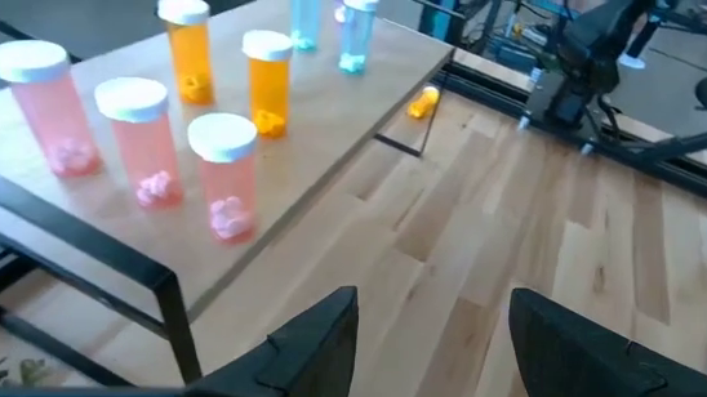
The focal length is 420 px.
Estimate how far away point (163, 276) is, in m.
0.158
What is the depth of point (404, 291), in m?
0.402
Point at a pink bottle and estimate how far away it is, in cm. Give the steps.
Location: (30, 62)
Edge pixels: (27, 119), (76, 91)
Apparent span = √((76 − 27)² + (119 − 91)²) = 56 px
Physical span ≈ 2.5 cm
Distance from the camera = focal length × physical span ÷ apparent span = 420 × 2.5 ÷ 56 = 18.8 cm
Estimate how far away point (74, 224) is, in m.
0.163
